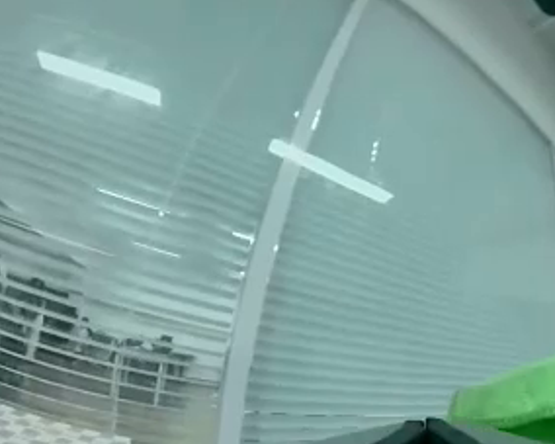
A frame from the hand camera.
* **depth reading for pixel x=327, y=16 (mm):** 750
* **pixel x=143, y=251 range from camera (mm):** 470
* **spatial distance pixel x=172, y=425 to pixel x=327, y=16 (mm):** 940
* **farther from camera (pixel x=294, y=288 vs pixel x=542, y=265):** pixel x=542, y=265
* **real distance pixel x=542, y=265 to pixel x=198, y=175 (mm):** 1042
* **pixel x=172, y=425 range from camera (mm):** 394
